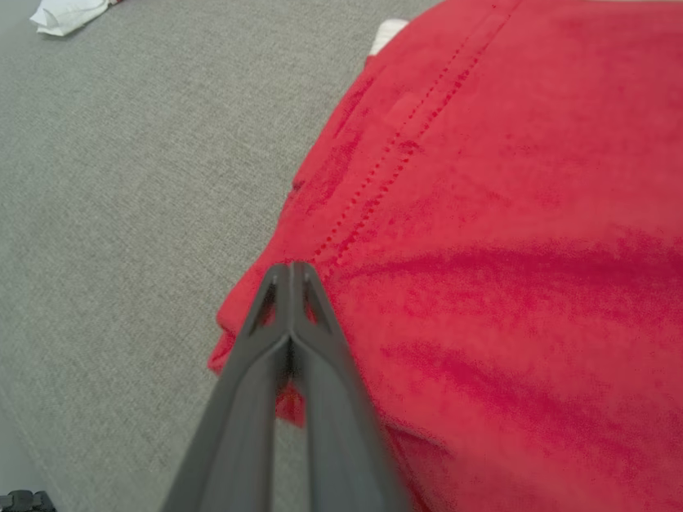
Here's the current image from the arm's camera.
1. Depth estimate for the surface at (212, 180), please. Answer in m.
0.171 m, roughly.
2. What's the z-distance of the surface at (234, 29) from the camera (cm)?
About 22.1 cm.
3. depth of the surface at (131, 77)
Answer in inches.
Its depth is about 8.6 in.
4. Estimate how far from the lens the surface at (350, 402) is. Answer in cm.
The depth is 6.8 cm.
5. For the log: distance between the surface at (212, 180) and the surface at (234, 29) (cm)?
10.9 cm
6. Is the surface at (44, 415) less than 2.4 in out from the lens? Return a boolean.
False
